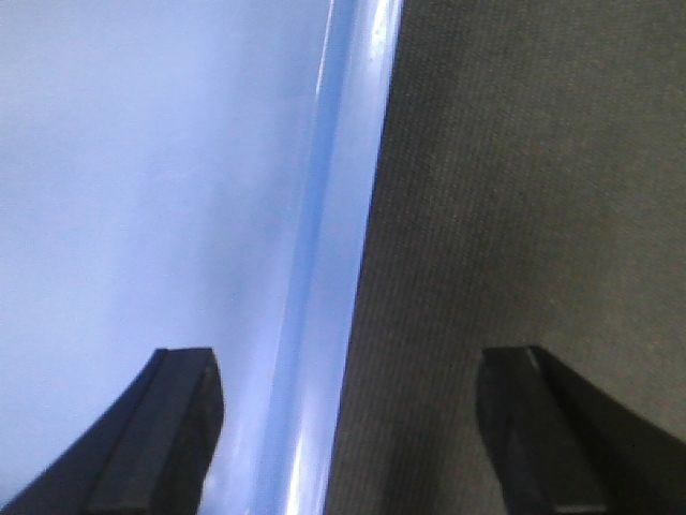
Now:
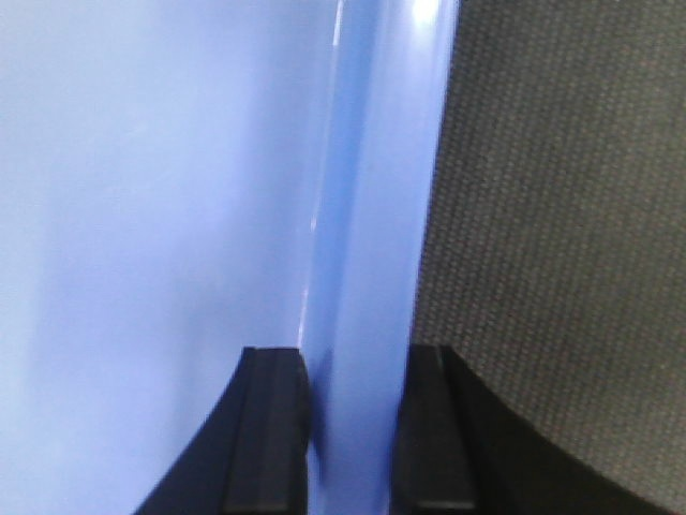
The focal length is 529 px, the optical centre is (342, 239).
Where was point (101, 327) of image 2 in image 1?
[172, 276]
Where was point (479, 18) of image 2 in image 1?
[430, 74]
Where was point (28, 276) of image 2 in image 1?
[124, 239]
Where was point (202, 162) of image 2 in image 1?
[246, 164]
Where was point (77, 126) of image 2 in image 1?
[164, 138]
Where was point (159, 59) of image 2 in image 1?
[220, 96]
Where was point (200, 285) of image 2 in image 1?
[242, 248]
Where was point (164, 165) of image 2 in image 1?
[220, 166]
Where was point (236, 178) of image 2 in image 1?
[268, 175]
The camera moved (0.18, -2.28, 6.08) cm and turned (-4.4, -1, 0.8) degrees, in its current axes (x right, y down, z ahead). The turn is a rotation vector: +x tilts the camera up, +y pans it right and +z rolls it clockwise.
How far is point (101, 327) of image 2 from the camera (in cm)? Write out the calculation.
In image 1: (172, 276)
Lens distortion: small
Corrected for the turn = (172, 276) rotated by (4.4, 1, -0.8) degrees = (183, 238)
Shift in y = 238 - 327 = -89 px
Pixels from centre = 238 - 239 = -1 px
Depth = (focal length × move down - pixels from centre × move ahead) / shift = (529 × (-2.28) - (-1) × 6.08) / (-89) = (-1206.12 - (-6.08)) / (-89) = -1200.04 / (-89) = 13.5 cm
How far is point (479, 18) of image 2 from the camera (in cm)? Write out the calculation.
In image 1: (430, 74)
Lens distortion: small
Corrected for the turn = (430, 74) rotated by (4.4, 1, -0.8) degrees = (439, 26)
Shift in x = 439 - 479 = -40 px
Pixels from centre = 439 - 342 = 97 px
Depth = (focal length × move right - pixels from centre × move ahead) / shift = (529 × 0.18 - 97 × 6.08) / (-40) = (95.22 - 589.76) / (-40) = -494.54 / (-40) = 12.4 cm
